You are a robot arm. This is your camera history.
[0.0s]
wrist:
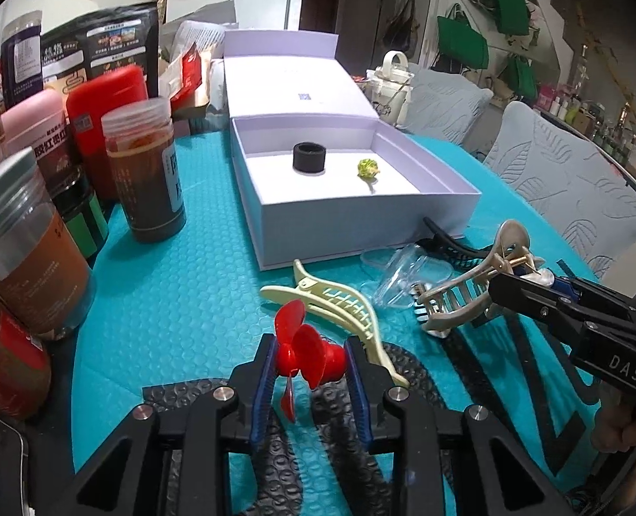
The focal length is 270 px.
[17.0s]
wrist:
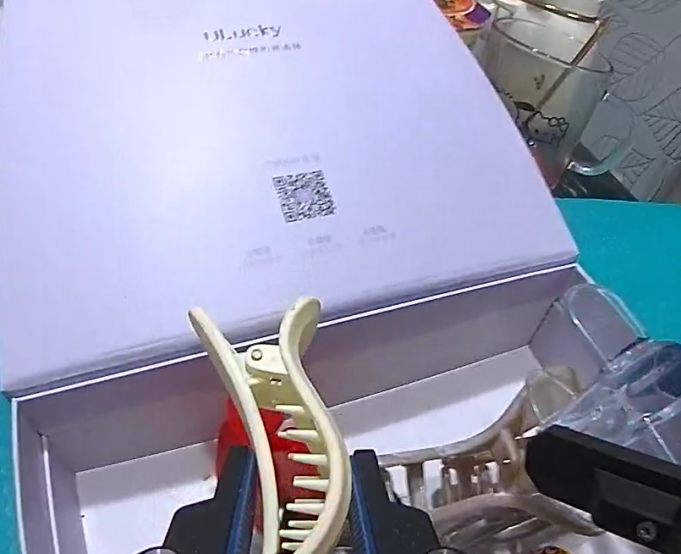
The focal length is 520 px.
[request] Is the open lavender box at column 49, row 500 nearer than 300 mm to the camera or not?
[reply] yes
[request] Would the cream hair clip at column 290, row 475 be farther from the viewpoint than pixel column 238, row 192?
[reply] no
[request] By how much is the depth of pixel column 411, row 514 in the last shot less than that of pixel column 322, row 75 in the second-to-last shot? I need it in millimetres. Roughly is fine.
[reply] 308
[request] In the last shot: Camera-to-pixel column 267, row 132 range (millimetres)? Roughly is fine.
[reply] 188
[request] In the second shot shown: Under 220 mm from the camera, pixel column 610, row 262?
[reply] no
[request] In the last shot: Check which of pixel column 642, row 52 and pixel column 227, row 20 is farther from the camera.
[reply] pixel column 642, row 52
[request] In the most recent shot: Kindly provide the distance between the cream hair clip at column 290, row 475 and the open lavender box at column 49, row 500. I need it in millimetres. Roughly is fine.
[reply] 86
